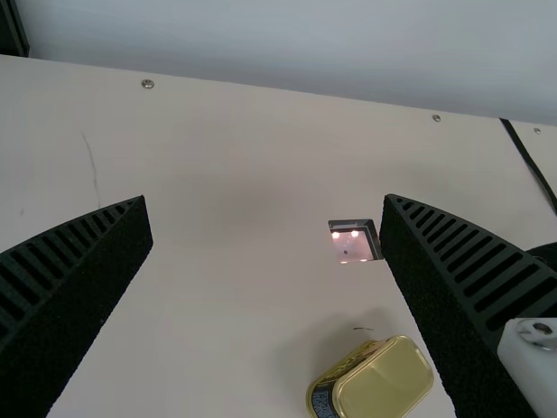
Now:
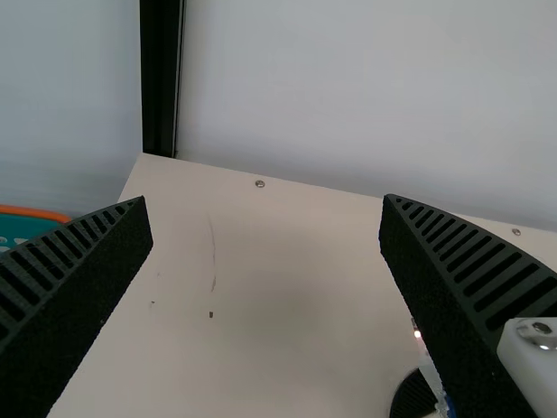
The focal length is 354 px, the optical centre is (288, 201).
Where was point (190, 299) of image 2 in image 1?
hidden
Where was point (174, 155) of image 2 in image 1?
[25, 53]
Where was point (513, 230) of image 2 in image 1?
[433, 117]
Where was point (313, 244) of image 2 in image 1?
[218, 152]
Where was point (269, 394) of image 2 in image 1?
[176, 325]
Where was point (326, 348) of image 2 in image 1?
[237, 267]
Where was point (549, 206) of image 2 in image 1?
[468, 88]
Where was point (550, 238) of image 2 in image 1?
[466, 122]
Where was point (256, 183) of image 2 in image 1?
[143, 84]
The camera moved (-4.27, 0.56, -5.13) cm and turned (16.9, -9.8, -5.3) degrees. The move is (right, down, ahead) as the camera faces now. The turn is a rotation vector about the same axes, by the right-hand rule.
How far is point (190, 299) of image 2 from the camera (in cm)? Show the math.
Same point in image 1: hidden, so can't triangulate
Estimated depth ≈ 36.0 cm
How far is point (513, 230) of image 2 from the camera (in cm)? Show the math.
Same point in image 1: (433, 117)
Lens distortion: small
Corrected for the turn = (433, 117) rotated by (-16.9, 9.8, 5.3) degrees = (509, 238)
Disparity in y = 238 - 230 = 8 px, too small to triangulate
Estimated depth ≈ 60.0 cm
